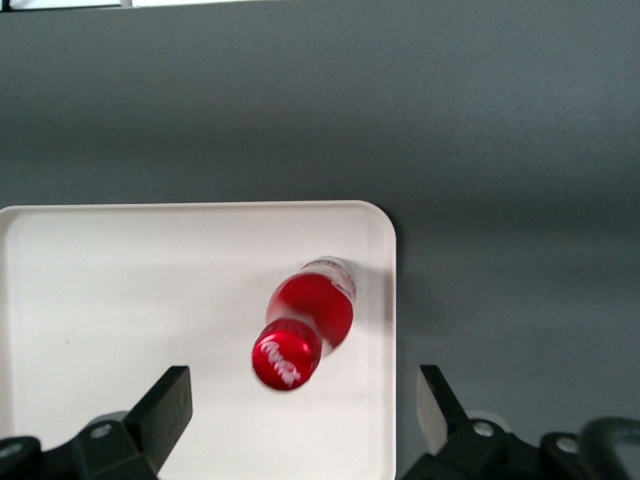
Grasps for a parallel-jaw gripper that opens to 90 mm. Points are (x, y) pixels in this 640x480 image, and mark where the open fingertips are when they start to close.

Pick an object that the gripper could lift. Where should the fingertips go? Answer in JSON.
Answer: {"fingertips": [[253, 305], [347, 351]]}

